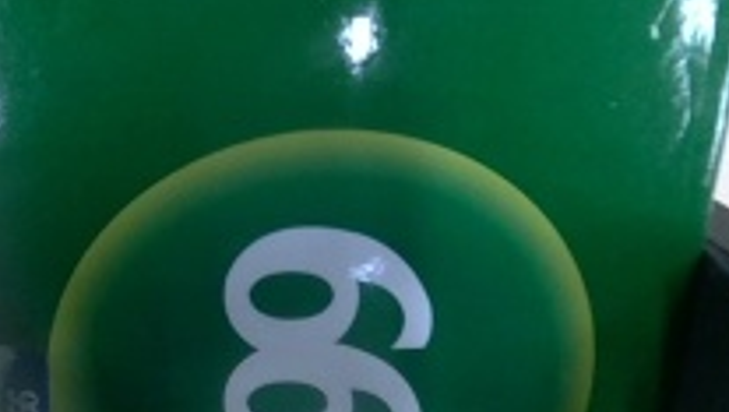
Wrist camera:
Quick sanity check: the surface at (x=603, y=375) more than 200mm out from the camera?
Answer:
No.
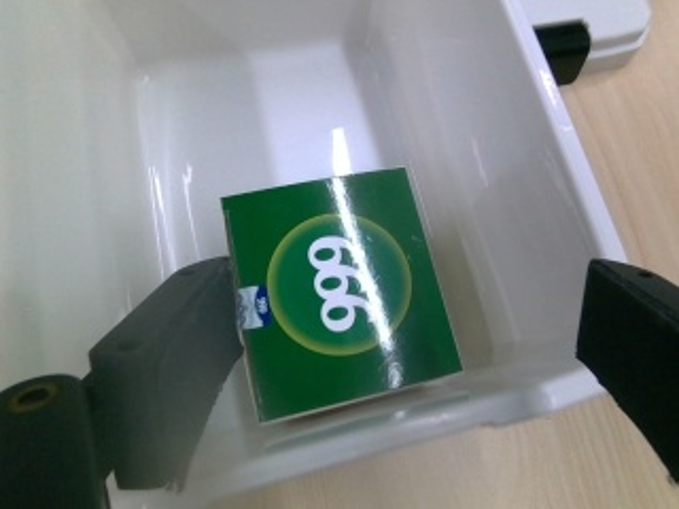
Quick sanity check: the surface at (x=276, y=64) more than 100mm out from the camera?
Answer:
Yes.
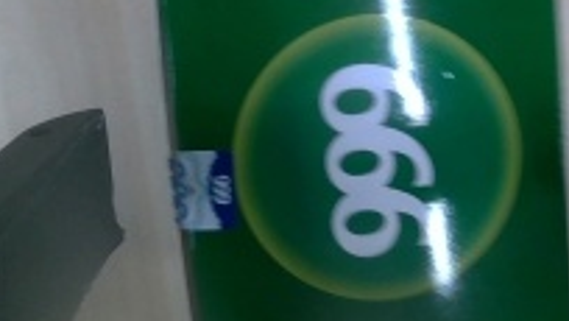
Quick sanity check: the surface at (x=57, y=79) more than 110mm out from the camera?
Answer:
Yes.
